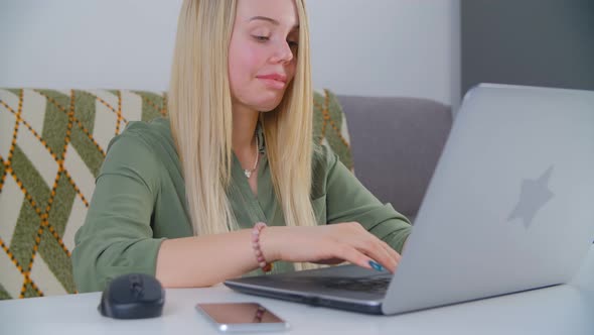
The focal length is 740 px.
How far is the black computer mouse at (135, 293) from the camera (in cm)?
68.1
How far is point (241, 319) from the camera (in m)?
0.650
